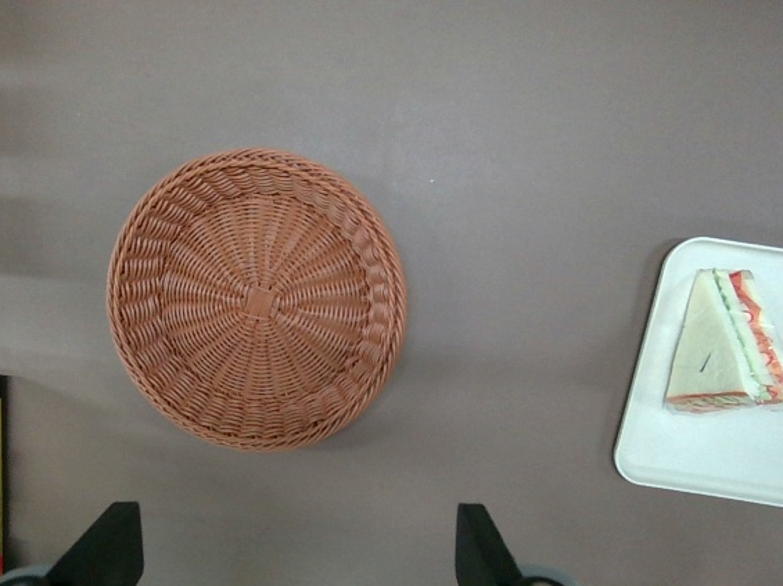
Input: If the tray @ x=725, y=453 were pushed a little toward the left edge of the frame, would it get farther from the centre?
Output: no
Input: Which of the image's two halves, right or left, should you print if you want the part of the basket @ x=258, y=297 in the print?
Output: left
